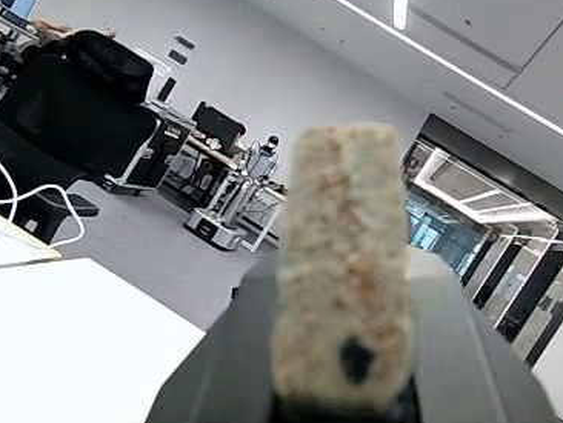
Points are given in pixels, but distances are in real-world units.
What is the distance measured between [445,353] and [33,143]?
70.93 inches

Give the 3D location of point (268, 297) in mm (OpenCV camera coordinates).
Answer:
(-2, 14, 73)

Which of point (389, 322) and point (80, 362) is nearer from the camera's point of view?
point (389, 322)

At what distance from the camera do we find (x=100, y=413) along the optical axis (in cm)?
48.8

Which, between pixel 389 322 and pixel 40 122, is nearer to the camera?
pixel 389 322

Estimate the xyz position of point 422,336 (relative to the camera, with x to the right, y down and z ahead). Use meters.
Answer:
(0.019, 0.017, 0.062)

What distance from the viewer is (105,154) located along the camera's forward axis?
66.71 inches

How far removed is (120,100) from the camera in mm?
1712

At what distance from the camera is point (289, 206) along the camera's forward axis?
0.219 feet

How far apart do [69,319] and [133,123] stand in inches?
47.31

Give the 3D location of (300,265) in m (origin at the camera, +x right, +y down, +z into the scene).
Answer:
(0.003, 0.007, 0.063)

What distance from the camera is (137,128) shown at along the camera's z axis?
172.9 centimetres

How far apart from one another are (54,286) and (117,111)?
1144mm

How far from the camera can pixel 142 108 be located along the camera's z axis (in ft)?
5.695

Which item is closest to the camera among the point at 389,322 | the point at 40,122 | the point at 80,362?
the point at 389,322

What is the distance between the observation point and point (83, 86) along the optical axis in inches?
66.35

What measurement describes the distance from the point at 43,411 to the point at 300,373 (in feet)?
1.572

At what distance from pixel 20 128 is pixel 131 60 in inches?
16.26

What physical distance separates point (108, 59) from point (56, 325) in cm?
126.9

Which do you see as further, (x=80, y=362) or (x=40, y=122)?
(x=40, y=122)

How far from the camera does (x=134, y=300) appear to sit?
762mm

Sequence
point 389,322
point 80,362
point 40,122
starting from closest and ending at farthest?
point 389,322, point 80,362, point 40,122

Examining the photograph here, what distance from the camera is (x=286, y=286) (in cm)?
6.3
